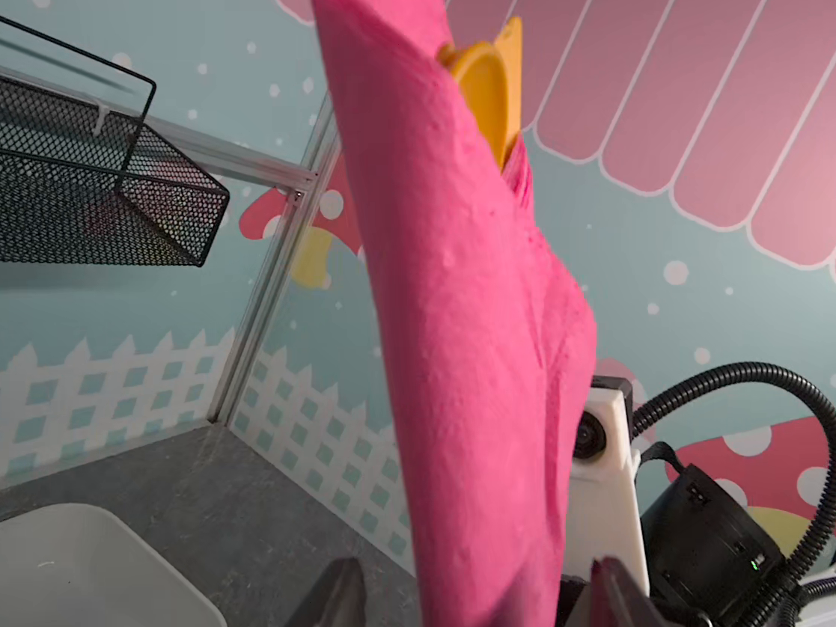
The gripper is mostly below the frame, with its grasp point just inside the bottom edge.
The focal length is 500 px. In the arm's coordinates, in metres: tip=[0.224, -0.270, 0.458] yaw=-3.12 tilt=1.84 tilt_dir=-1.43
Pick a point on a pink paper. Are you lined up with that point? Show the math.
Pink paper: at (486, 321)
Going straight down, the gripper lands at: (469, 592)
Offset right in the picture ~ -0.017 m, ignoring height (the point only appears right of the landing spot because of the viewpoint)
Offset up in the picture ~ -0.004 m
Picture right, in the arm's axes = (cos(yaw), sin(yaw)) = (cos(-3.12), sin(-3.12)) = (-1.000, -0.022)
Picture up, in the arm's axes = (-sin(yaw), cos(yaw)) = (0.022, -1.000)
Move = offset right * picture right + offset up * picture up = -0.017 * (-1.000, -0.022) + (-0.004) * (0.022, -1.000) = (0.017, 0.004) m
Target = tip + move = (0.224, -0.270) + (0.017, 0.004) = (0.241, -0.266) m
Distance to move = sqrt(0.017**2 + 0.004**2) = 0.017 m
Lined up (within 0.02 m)? 0.017 < 0.02, so yes
